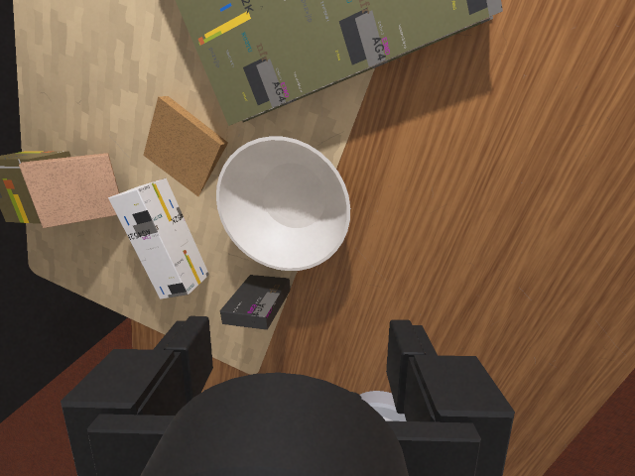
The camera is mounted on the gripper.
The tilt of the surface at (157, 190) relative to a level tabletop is 90 deg.
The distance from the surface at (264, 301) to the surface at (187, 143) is 173 mm.
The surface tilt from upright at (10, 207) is 90 deg.
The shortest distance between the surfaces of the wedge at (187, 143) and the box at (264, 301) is 102 mm.
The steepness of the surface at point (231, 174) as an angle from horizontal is 67 deg.
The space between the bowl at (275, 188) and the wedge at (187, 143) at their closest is 28 mm.
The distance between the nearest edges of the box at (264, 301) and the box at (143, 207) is 52 mm.
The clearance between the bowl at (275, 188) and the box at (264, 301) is 33 mm.
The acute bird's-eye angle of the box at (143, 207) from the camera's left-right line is 73 deg.
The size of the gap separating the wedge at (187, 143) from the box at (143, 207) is 5 mm.
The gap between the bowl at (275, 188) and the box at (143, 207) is 71 mm.
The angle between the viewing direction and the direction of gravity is 27 deg.
